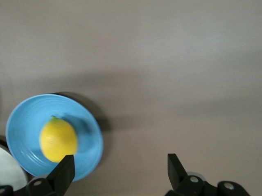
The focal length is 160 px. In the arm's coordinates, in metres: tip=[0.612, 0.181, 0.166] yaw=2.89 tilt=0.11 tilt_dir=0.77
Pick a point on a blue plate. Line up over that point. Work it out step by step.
Blue plate: at (29, 118)
Where the gripper would land: (130, 110)
Gap right in the image ≈ -0.214 m
Gap up in the image ≈ -0.015 m
Image right, in the arm's axes = (cos(yaw), sin(yaw)) = (cos(2.89), sin(2.89)) = (-0.969, 0.249)
Image up, in the arm's axes = (-sin(yaw), cos(yaw)) = (-0.249, -0.969)
Move = gap right × image right + gap up × image up = -0.214 × (-0.969, 0.249) + (-0.015) × (-0.249, -0.969) = (0.211, -0.039) m
Target = tip + move = (0.612, 0.181) + (0.211, -0.039) = (0.823, 0.142) m
Distance to move = √(0.211² + (-0.039)²) = 0.215 m
Lined up before moving (within 0.02 m)? 0.215 ≥ 0.02, so no
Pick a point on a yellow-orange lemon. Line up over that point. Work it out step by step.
Yellow-orange lemon: at (58, 140)
Where the gripper would land: (130, 110)
Gap right in the image ≈ -0.128 m
Gap up in the image ≈ -0.040 m
Image right, in the arm's axes = (cos(yaw), sin(yaw)) = (cos(2.89), sin(2.89)) = (-0.969, 0.249)
Image up, in the arm's axes = (-sin(yaw), cos(yaw)) = (-0.249, -0.969)
Move = gap right × image right + gap up × image up = -0.128 × (-0.969, 0.249) + (-0.040) × (-0.249, -0.969) = (0.134, 0.007) m
Target = tip + move = (0.612, 0.181) + (0.134, 0.007) = (0.746, 0.188) m
Distance to move = √(0.134² + 0.007²) = 0.134 m
Lined up before moving (within 0.02 m)? 0.134 ≥ 0.02, so no
